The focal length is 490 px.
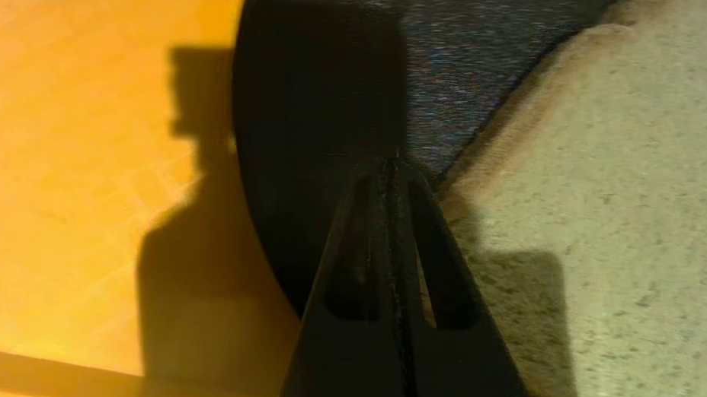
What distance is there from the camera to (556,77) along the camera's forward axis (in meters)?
0.141

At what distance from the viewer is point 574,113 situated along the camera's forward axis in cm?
13.9

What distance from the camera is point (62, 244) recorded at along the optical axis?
0.436 ft

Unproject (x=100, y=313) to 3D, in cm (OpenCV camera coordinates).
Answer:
(-7.0, 3.2, 13.4)

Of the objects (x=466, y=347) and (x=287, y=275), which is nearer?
(x=466, y=347)

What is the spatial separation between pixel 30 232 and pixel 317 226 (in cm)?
7.9

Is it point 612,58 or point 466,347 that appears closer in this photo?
point 466,347

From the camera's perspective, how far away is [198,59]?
14.0 centimetres

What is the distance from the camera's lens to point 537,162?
0.135 meters

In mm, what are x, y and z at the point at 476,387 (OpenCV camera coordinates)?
(18, 28, 73)

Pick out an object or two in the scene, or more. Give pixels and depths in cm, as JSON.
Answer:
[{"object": "black plate", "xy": [334, 77], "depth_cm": 13.0}, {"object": "bread", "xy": [645, 192], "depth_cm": 13.5}]

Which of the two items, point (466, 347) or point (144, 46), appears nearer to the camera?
point (466, 347)

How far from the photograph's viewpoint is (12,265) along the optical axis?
13.1 cm

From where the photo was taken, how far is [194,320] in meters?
0.137

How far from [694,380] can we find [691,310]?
1.8cm

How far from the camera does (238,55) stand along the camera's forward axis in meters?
0.127

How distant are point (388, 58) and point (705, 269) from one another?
10.2 centimetres

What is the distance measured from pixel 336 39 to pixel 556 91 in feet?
0.206
